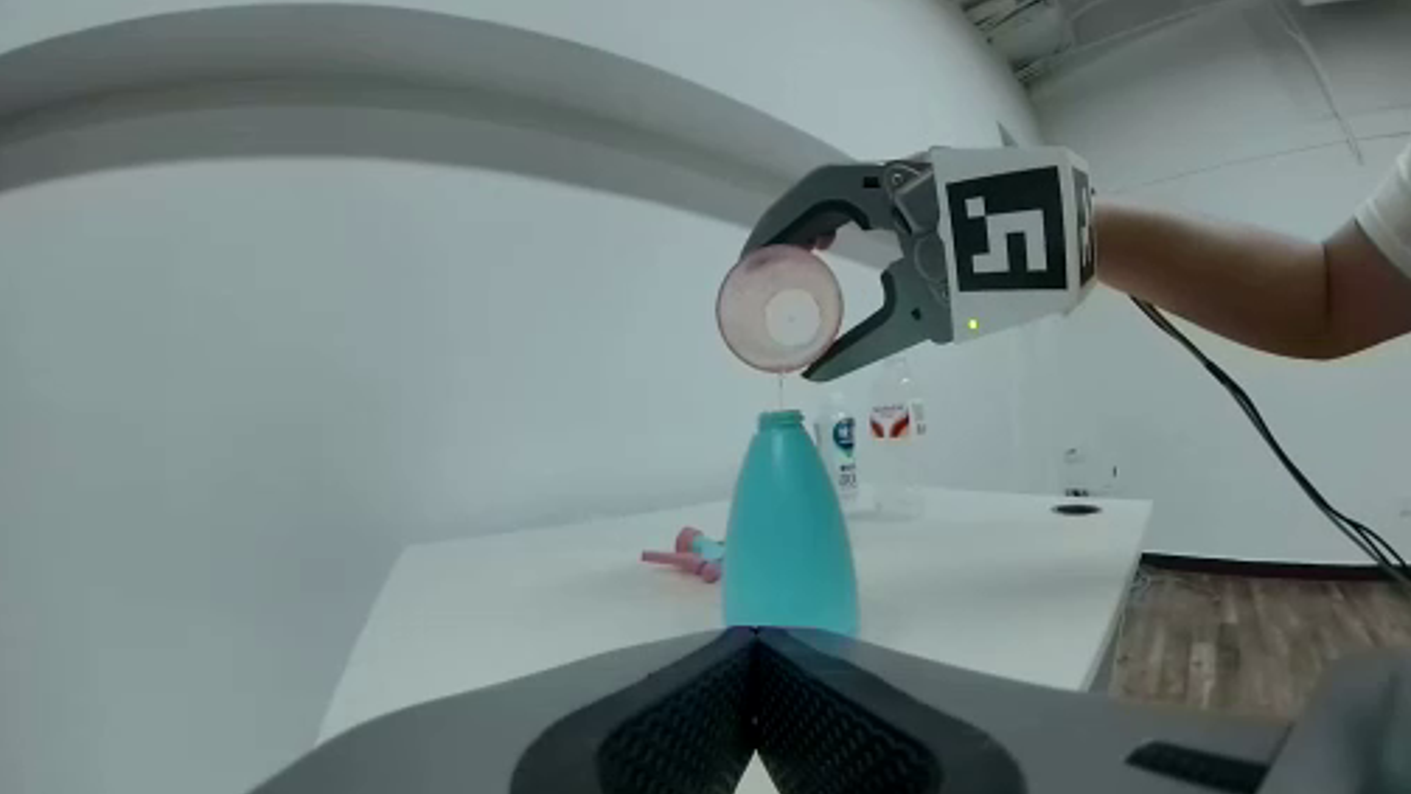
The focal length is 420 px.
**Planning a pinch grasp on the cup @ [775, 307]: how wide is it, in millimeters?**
approx. 80 mm

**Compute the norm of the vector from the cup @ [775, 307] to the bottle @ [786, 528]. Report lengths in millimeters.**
approx. 134 mm

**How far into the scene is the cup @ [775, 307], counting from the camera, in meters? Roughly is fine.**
approx. 0.26 m

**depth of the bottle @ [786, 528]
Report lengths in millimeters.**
approx. 219 mm

